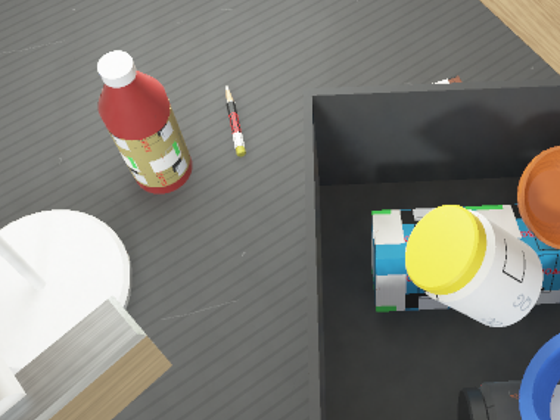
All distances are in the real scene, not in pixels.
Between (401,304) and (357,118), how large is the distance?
17.6cm

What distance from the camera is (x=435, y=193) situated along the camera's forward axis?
0.743 meters

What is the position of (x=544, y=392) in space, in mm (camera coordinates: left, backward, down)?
(-207, -554, 143)

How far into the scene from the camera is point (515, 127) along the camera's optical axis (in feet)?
2.145

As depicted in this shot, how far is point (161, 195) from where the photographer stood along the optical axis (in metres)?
0.774

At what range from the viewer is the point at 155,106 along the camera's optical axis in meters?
0.660

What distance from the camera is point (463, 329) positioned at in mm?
679

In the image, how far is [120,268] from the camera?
2.369ft

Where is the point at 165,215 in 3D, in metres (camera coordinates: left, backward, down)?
(0.118, -0.763, 0.005)

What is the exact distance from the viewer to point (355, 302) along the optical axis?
0.700m

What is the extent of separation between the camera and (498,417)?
0.562 m

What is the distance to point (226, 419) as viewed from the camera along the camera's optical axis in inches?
26.30

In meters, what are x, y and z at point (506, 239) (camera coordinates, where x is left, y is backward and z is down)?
(-0.174, -0.539, 0.023)
